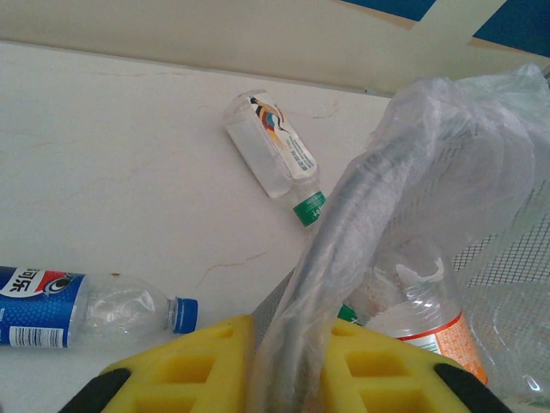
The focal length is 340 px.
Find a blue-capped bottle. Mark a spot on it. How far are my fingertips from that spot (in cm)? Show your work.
Where the fingertips would meet: at (281, 332), depth ~ 9.4 cm
Blue-capped bottle: at (50, 309), depth ~ 24.3 cm
Ahead = object depth - fingertip depth = 24.3 - 9.4 = 14.9 cm
Right of the fingertips ~ -16.5 cm
Down from the fingertips ~ 4.0 cm
Total distance = sqrt(ahead**2 + right**2 + down**2) = sqrt(14.9**2 + (-16.5)**2 + 4.0**2) = 22.6 cm
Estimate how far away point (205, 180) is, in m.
0.405
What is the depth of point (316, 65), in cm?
56.5
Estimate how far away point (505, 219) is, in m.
0.185
